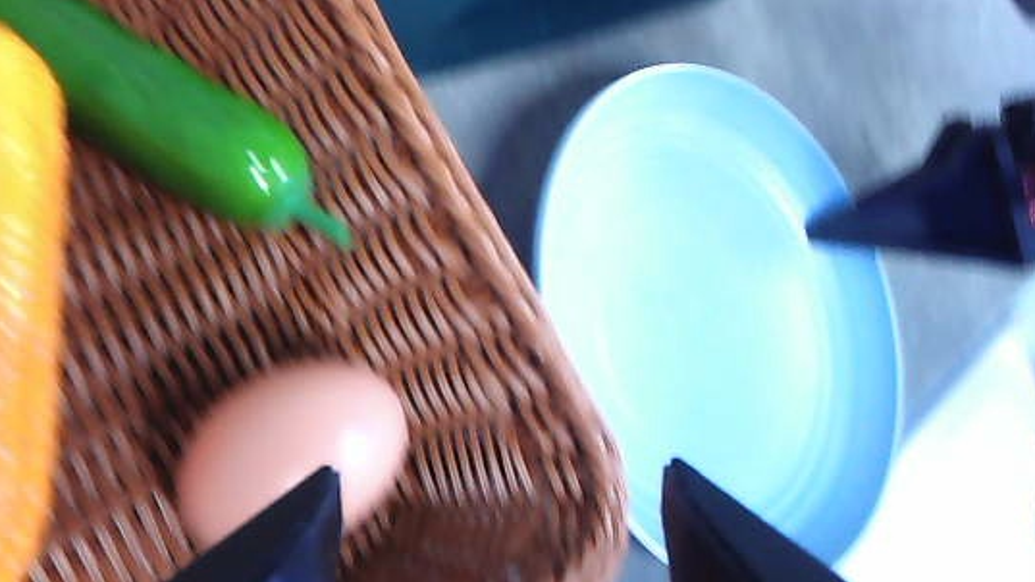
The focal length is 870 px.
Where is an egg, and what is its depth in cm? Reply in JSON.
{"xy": [299, 419], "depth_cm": 21.3}
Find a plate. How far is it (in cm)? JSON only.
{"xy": [731, 342], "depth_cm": 37.0}
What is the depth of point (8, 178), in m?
0.185
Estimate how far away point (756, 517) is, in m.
0.108
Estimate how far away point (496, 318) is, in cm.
24.1
